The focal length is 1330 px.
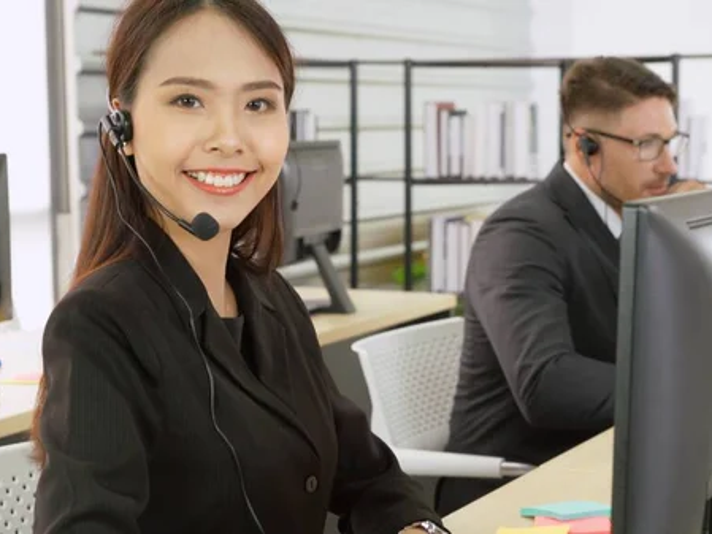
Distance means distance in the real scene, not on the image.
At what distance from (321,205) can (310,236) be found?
105 millimetres

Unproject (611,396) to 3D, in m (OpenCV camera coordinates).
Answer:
(0.47, 0.24, 2.41)

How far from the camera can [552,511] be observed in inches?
72.3

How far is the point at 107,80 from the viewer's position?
160cm

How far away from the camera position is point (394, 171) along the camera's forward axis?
5904 millimetres

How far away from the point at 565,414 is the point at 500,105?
2.78m

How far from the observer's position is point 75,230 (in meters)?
4.60

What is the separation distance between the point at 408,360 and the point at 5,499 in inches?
46.6

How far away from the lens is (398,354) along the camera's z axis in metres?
2.82

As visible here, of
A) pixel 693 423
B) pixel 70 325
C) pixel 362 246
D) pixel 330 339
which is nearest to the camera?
pixel 693 423

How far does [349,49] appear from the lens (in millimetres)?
5581

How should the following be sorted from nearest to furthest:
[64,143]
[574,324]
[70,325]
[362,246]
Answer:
[70,325]
[574,324]
[64,143]
[362,246]

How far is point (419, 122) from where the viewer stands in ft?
20.4

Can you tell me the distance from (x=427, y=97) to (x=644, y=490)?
5259 millimetres

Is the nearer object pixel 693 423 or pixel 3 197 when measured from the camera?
pixel 693 423

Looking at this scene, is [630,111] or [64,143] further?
[64,143]

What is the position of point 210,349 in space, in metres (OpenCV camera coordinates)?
(-0.17, 0.10, 1.55)

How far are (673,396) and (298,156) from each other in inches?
118

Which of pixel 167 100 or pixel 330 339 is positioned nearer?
pixel 167 100

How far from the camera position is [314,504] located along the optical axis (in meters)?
1.63

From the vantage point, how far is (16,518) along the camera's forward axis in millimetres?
1854

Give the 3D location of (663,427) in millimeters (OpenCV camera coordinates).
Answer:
(251, 131, 1076)

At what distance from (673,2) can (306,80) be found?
2.25 meters
